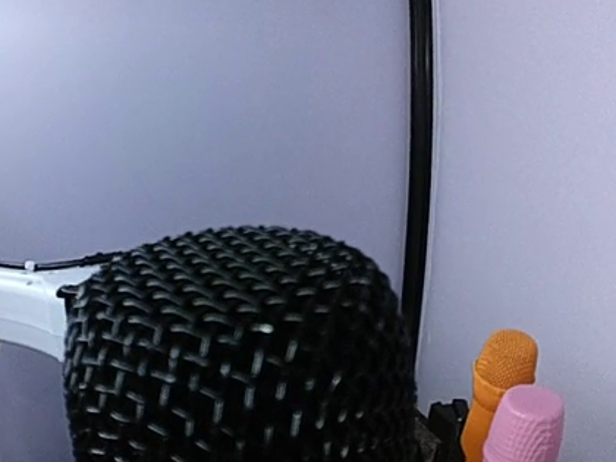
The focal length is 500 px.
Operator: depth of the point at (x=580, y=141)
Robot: around 59.6 centimeters
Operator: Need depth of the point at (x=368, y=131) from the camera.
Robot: around 83.6 centimeters
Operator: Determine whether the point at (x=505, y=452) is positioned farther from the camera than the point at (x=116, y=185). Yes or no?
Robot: no
